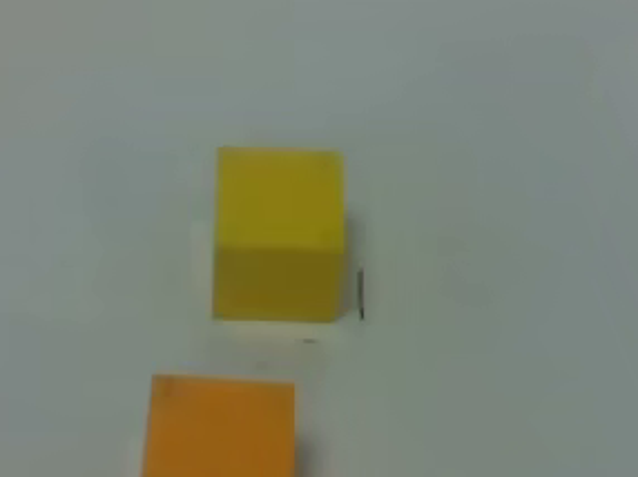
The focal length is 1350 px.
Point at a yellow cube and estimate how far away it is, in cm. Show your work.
Pixel: (277, 195)
Endpoints: (277, 318), (282, 149)
Size in the image = √((282 - 277)² + (318 - 149)²) = 169 px
Actual size ≈ 5.5 cm
Distance = focal length × actual size / size in the image = 1350 × 5.5 / 169 = 43.9 cm
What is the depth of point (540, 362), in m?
0.45
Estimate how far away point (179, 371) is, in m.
0.43
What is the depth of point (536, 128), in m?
0.51
